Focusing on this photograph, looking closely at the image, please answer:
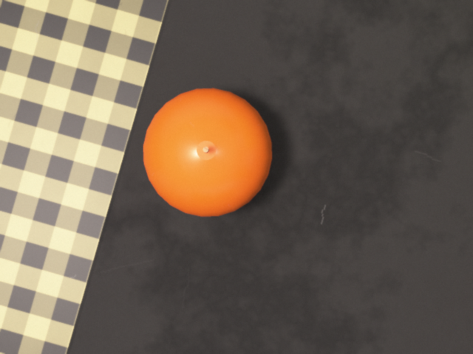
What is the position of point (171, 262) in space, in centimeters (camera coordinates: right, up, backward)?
(-3.3, -4.4, -60.3)

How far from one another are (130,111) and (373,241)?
673 millimetres

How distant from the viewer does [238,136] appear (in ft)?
1.80

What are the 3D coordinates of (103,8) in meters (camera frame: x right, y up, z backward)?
(-0.140, 0.178, -1.245)

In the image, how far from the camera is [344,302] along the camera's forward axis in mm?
602

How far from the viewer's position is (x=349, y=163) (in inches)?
23.76

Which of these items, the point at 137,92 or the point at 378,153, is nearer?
the point at 378,153

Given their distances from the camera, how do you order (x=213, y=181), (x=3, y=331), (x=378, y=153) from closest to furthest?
1. (x=213, y=181)
2. (x=378, y=153)
3. (x=3, y=331)

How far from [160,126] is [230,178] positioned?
4.2 cm

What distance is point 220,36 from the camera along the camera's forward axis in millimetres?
605

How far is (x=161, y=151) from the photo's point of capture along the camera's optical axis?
553 millimetres

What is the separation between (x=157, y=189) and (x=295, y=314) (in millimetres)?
100

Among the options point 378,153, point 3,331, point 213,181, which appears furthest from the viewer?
point 3,331

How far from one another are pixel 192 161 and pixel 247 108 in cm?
4.0

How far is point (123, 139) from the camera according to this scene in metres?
1.24

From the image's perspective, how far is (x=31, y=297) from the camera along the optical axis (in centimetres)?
124.0

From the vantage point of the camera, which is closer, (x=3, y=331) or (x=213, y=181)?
(x=213, y=181)

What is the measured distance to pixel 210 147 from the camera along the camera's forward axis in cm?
54.6

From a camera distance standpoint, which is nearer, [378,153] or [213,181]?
[213,181]

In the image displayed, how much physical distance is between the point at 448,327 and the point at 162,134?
0.18 meters

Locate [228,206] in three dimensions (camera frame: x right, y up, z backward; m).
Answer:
(-0.004, -0.014, -0.561)

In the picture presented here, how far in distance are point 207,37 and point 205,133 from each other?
77 mm

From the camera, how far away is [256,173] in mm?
557
